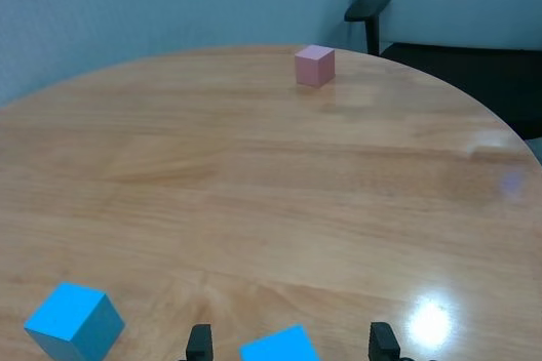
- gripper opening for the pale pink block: 4.2 cm
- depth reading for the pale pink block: 40.6 cm
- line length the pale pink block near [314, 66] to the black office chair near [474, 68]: 92.8 cm
